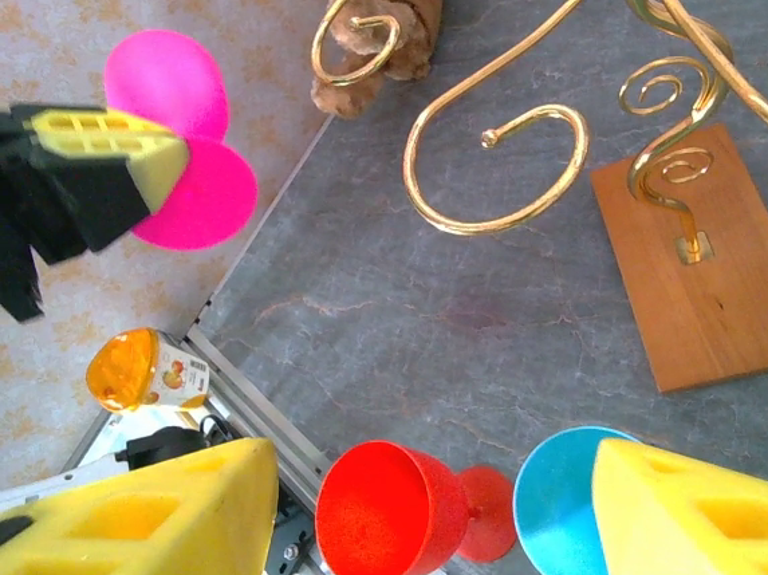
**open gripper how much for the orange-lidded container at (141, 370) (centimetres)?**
About 8.5 cm

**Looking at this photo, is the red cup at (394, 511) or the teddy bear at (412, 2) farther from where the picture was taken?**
The teddy bear

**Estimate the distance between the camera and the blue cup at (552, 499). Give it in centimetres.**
About 30.6 cm

